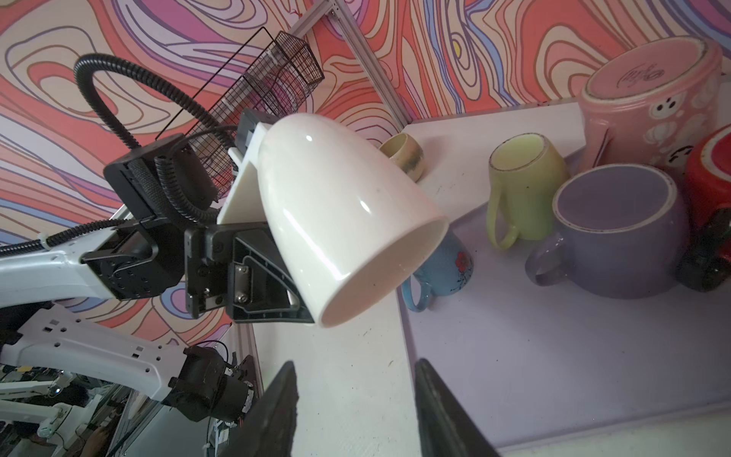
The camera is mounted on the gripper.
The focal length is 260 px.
Input: Seen from the camera, does the tilted white mug @ (343, 214) have to move closer or farther to get over to the blue mug @ (450, 265)?
Output: Farther
Input: In the photo, does the blue mug @ (450, 265) sit to the right or to the left of the fingertips?
Output: Right
